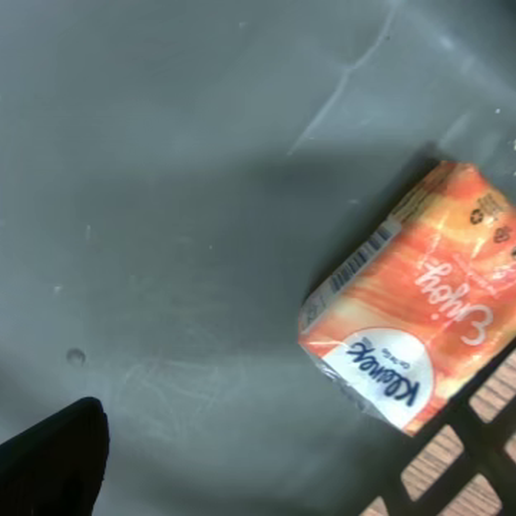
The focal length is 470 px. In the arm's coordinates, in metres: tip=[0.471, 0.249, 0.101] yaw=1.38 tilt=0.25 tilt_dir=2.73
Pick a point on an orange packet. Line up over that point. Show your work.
Orange packet: at (371, 337)
Where the gripper would land: (296, 298)
Offset right in the image ~ 0.026 m
Offset up in the image ~ -0.006 m
Image right, in the arm's axes = (cos(yaw), sin(yaw)) = (cos(1.38), sin(1.38)) = (0.190, 0.982)
Image up, in the arm's axes = (-sin(yaw), cos(yaw)) = (-0.982, 0.190)
Move = offset right * image right + offset up * image up = 0.026 * (0.190, 0.982) + (-0.006) * (-0.982, 0.190) = (0.011, 0.024) m
Goal = tip + move = (0.471, 0.249) + (0.011, 0.024) = (0.482, 0.273) m
Length of the move = sqrt(0.011**2 + 0.024**2) = 0.026 m
Lined up already (within 0.02 m)? 0.026 >= 0.02, so no
